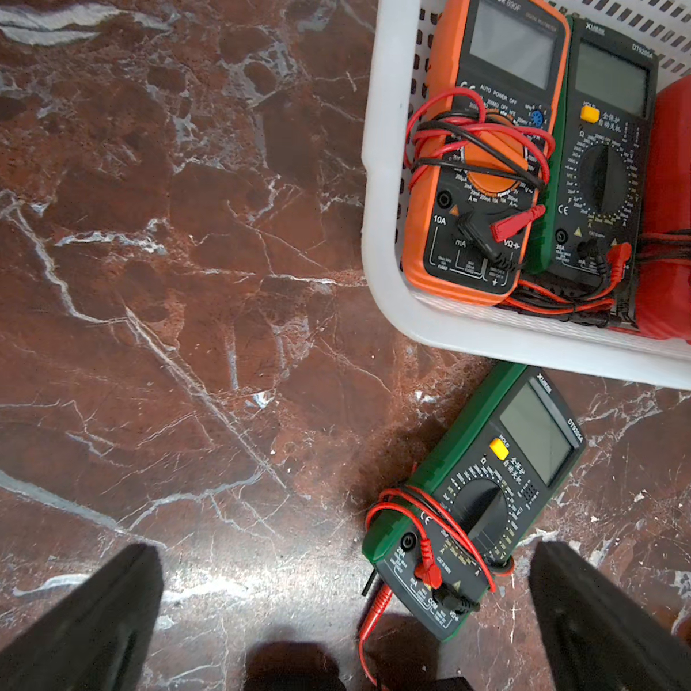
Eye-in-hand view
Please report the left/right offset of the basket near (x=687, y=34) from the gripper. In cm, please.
Should be 25.0 centimetres right.
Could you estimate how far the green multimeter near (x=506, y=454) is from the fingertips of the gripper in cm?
Approximately 19.0 centimetres.
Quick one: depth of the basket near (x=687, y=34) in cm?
It's about 28.2 centimetres away.
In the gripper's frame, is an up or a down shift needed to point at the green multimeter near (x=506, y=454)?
Move the gripper down.
